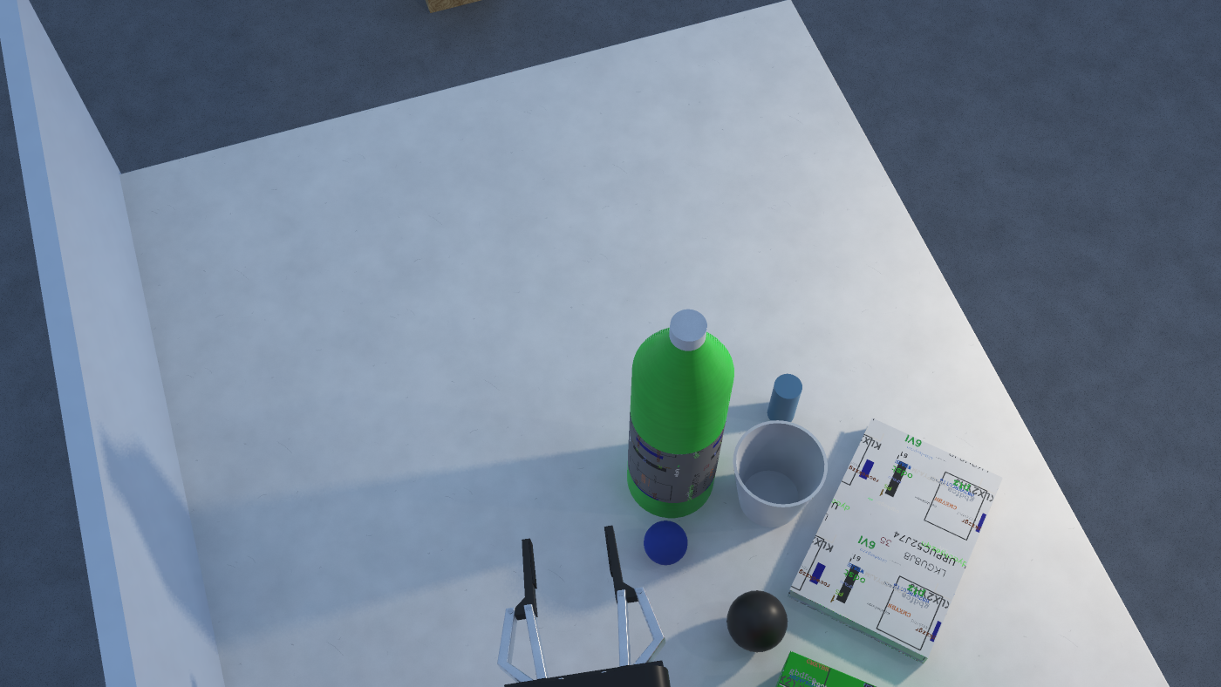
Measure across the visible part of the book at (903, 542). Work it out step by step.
Actual size ≈ 14.0 cm
Endpoints: (829, 508), (963, 570)
Apparent size = √((963 - 829)² + (570 - 508)²) = 148 px
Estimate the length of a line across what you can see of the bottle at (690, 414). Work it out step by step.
Actual size ≈ 8.4 cm
Endpoints: (629, 411), (725, 416)
Apparent size = √((725 - 629)² + (416 - 411)²) = 96 px
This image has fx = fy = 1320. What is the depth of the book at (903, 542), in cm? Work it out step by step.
Distance = focal length · actual size / apparent size = 1320 · 14.0 / 148 = 124.9 cm
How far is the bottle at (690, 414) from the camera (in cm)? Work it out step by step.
Distance = focal length · actual size / apparent size = 1320 · 8.4 / 96 = 115.5 cm
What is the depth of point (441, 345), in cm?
140.6
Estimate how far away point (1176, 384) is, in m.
2.318
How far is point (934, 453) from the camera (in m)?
1.327
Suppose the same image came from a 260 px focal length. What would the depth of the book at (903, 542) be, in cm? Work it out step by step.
Distance = focal length · actual size / apparent size = 260 · 14.0 / 148 = 24.6 cm
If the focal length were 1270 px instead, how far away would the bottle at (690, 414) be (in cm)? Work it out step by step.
Distance = focal length · actual size / apparent size = 1270 · 8.4 / 96 = 111.1 cm
